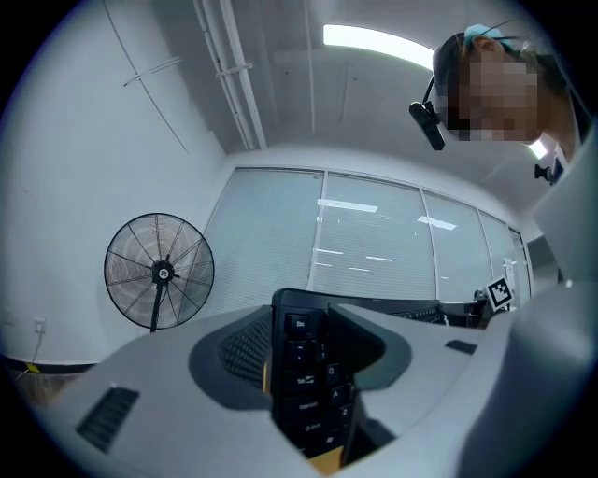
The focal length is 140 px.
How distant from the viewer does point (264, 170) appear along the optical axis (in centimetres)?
147.2

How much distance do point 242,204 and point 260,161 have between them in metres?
0.62

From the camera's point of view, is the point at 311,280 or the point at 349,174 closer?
the point at 311,280

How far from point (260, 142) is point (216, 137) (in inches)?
21.82

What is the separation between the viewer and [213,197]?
1346mm

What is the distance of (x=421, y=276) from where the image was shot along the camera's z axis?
944mm

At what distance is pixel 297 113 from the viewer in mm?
1672

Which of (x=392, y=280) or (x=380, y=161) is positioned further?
(x=380, y=161)

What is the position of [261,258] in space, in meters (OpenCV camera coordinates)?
(-0.312, 0.161, 1.096)

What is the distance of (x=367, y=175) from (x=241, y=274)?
1536 millimetres

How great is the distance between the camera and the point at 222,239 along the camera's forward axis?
3.867 feet

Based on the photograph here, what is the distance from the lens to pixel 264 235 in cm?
116.9

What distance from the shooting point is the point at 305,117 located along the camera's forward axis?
1703mm

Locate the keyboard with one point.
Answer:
(303, 374)

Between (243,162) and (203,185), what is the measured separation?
0.56m

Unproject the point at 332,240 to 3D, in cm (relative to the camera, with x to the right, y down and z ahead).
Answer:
(25.8, 1.8, 111.8)

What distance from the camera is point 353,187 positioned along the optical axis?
1310 mm

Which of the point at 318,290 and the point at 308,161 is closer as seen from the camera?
the point at 318,290
